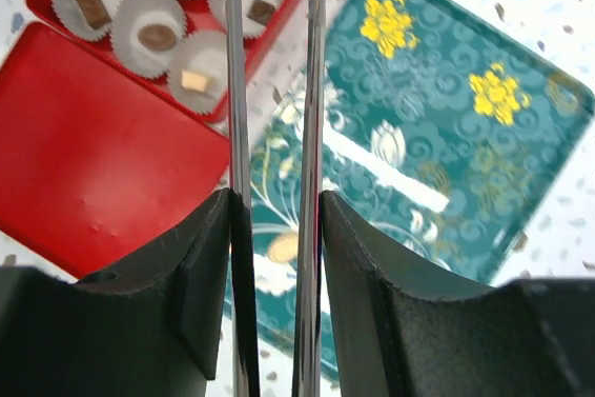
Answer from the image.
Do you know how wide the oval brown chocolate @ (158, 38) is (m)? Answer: roughly 0.025m
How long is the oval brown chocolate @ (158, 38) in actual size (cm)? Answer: roughly 3.6cm
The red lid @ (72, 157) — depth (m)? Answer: roughly 0.419m
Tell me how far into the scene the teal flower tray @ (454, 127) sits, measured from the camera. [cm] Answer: roughly 41.1cm
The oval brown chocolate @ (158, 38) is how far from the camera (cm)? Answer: roughly 39.3cm
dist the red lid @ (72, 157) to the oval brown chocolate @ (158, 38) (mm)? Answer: roughly 151mm
